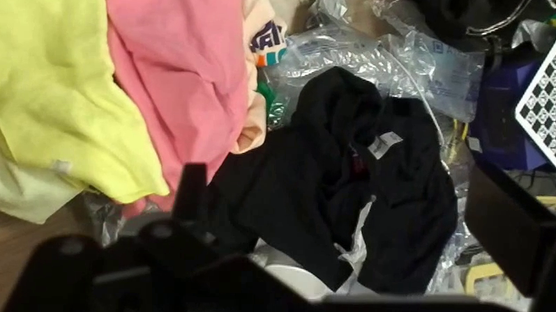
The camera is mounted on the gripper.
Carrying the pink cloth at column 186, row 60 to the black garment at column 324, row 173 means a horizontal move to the right in the frame.
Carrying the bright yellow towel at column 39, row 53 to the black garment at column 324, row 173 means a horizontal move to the right in the frame.
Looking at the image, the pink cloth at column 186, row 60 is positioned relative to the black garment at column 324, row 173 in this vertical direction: up.
